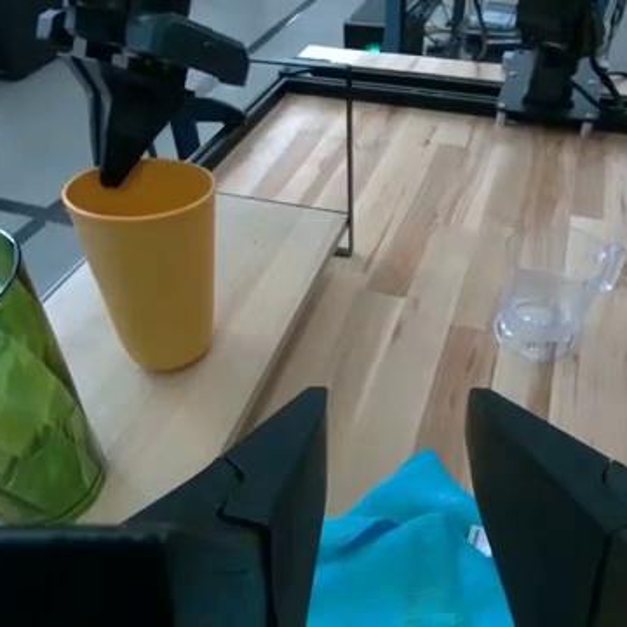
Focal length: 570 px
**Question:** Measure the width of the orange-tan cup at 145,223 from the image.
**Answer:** 7 centimetres

